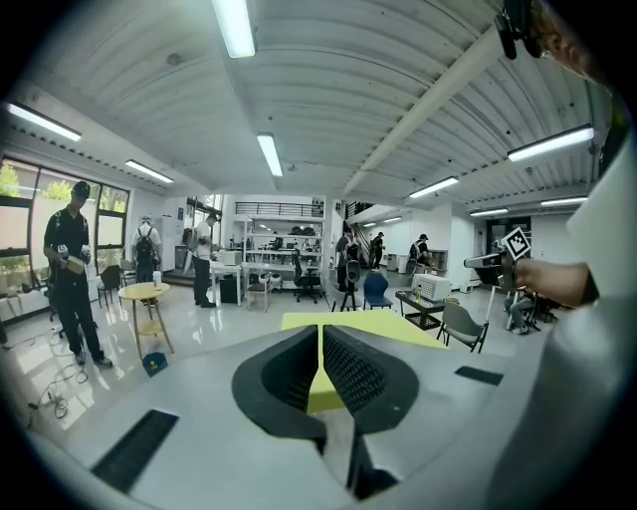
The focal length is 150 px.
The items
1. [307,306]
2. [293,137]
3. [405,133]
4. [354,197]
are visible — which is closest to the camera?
[405,133]

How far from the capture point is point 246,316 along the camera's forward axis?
2.626 meters

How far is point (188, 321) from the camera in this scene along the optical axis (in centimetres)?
206.8

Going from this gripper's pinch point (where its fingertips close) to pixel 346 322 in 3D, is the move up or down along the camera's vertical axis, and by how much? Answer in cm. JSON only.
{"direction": "down", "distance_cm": 42.3}

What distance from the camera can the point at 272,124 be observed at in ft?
6.141

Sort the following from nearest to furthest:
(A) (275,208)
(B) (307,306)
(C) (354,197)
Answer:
(B) (307,306) < (C) (354,197) < (A) (275,208)

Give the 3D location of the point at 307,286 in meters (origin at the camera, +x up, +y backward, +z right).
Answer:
(-0.870, -3.861, -0.328)

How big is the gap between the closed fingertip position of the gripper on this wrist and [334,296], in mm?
2324

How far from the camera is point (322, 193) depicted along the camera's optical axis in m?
4.670

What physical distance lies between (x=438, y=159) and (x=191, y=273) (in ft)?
24.151

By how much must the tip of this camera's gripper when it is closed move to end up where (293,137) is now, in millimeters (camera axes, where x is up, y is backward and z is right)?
(2065, -2147, -472)

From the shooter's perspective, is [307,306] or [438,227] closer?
[307,306]

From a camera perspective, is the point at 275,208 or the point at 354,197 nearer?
the point at 354,197

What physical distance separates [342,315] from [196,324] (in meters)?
2.598

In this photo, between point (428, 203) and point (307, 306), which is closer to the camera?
point (307, 306)

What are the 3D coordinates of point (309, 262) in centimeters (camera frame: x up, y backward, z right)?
(-29.6, -465.5, -33.0)

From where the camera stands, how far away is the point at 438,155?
7.253ft

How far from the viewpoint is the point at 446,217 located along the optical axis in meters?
4.477

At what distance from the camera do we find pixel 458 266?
4.458 m

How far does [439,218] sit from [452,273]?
209.0 cm

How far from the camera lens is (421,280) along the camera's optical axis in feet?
6.429

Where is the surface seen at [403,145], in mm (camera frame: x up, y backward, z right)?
(1940, -2201, 1518)

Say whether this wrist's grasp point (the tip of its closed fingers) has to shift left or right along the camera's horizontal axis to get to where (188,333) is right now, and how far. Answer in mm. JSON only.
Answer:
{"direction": "left", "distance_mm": 2052}

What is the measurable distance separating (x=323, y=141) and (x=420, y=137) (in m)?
1.676

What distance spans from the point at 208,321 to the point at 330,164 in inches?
159.71

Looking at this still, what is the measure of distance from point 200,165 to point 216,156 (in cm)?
70.3

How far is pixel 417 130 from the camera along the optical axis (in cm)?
174.1
